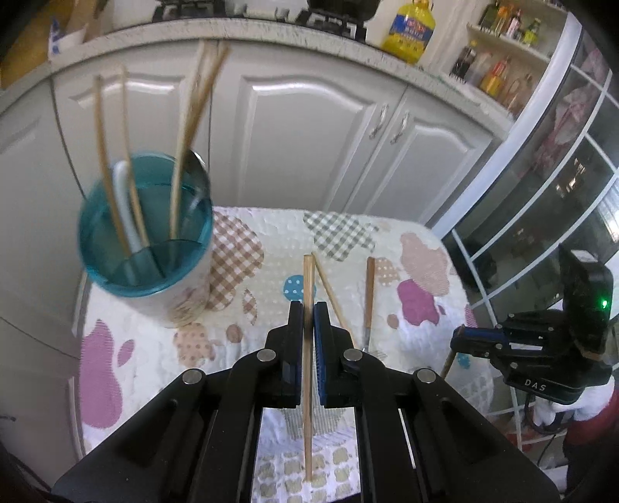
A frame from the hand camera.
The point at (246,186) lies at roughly 65 cm from the camera.
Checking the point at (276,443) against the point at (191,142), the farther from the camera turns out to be the point at (276,443).
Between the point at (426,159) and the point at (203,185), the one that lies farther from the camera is the point at (426,159).
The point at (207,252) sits 17 cm from the camera.
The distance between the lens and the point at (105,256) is 14 cm.
